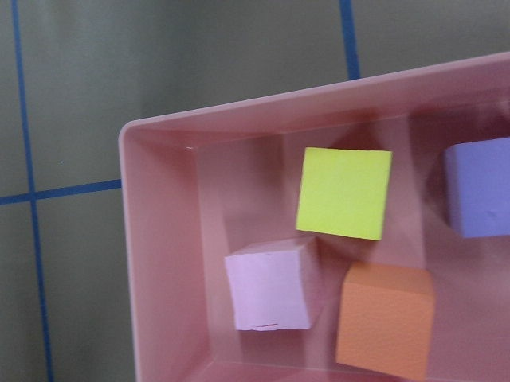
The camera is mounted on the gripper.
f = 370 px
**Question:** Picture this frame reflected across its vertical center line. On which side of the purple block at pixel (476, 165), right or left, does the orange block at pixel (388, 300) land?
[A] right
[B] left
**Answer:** A

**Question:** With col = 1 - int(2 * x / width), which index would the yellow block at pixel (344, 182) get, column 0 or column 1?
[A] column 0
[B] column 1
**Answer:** A

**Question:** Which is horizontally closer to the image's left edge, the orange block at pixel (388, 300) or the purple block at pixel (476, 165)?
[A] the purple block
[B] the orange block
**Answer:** B

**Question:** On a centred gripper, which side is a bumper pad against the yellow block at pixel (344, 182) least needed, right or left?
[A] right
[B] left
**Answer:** B

